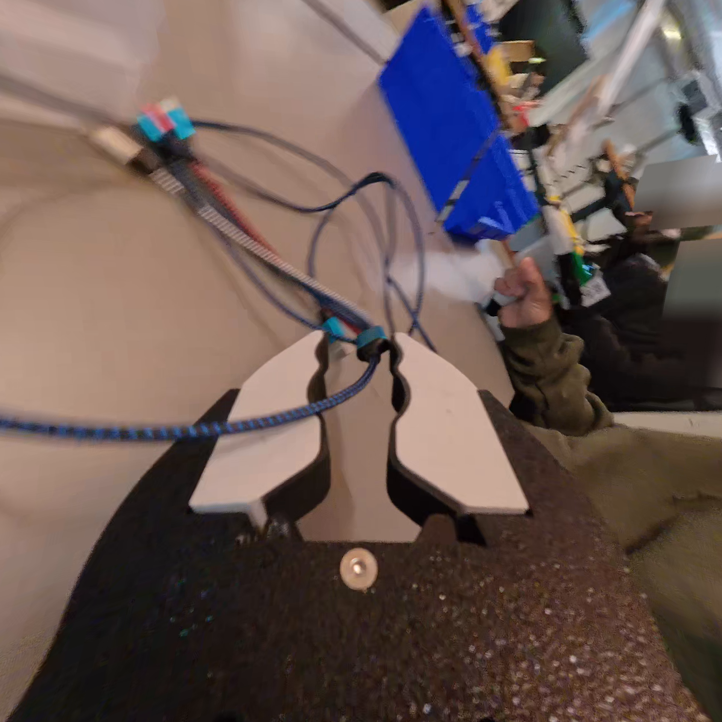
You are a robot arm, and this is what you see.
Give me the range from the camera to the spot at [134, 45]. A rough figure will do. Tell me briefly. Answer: It's 0.12 m away.
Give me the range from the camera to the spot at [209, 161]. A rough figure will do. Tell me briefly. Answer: It's 0.19 m away.
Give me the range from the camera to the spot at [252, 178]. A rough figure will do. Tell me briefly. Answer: It's 0.21 m away.
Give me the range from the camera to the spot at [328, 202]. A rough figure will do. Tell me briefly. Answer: It's 0.27 m away.
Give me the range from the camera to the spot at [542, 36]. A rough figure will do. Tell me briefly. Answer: It's 4.65 m away.
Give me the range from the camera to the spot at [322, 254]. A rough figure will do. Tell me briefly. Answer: It's 0.24 m away.
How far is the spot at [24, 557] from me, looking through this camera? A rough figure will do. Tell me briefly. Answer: Approximately 0.09 m.
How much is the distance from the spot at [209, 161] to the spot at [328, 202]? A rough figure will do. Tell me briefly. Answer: roughly 0.10 m
